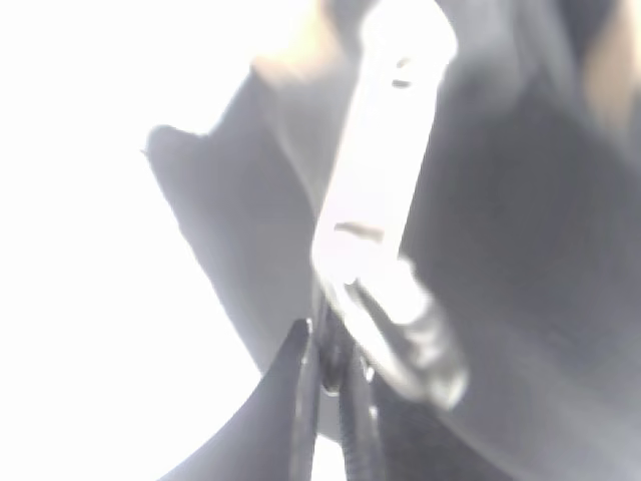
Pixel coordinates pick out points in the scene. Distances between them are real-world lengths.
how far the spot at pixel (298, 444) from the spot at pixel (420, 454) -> About 17 mm, straight-line.
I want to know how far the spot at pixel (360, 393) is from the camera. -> I'd estimate 85 mm.
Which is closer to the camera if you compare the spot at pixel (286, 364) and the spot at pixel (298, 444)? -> I'd say the spot at pixel (298, 444).
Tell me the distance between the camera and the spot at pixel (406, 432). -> It's 73 mm away.
